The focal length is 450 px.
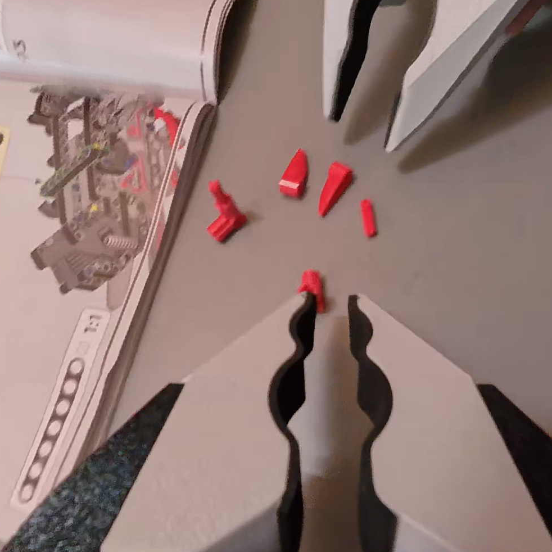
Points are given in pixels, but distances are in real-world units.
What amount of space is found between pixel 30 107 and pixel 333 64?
14.6 centimetres

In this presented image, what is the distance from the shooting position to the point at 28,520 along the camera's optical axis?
6.9 centimetres

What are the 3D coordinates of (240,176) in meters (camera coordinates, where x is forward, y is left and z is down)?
(0.211, 0.013, -0.041)

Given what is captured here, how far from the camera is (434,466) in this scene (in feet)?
0.23

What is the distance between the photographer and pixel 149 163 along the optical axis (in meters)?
0.21

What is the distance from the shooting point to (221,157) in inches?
8.59

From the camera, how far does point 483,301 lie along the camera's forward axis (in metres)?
0.16

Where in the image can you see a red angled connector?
(312, 287)

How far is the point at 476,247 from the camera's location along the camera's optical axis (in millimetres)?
170

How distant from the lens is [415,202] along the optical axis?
0.606 feet

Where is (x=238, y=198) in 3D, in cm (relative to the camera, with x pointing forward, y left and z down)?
(20.7, 1.4, -3.1)

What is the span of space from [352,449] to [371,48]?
17.9 centimetres

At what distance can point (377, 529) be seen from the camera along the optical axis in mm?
68
